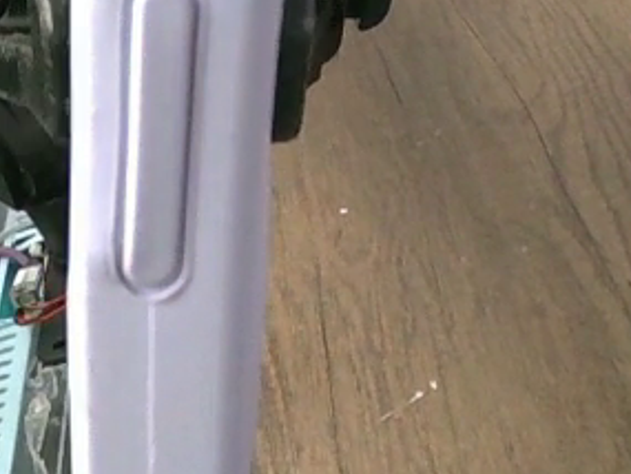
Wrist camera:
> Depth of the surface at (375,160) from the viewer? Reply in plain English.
The camera is 21.5 inches from the surface at (375,160).
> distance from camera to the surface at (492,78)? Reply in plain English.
22.5 inches.
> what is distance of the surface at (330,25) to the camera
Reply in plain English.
Depth: 6.7 inches.
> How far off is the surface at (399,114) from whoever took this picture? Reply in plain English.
About 22.5 inches from the camera.
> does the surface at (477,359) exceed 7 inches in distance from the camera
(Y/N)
Y
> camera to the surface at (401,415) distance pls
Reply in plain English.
Estimated at 16.2 inches.
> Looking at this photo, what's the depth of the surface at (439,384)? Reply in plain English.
Depth: 16.4 inches.
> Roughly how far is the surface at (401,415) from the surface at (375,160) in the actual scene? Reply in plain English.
That's roughly 7.4 inches.
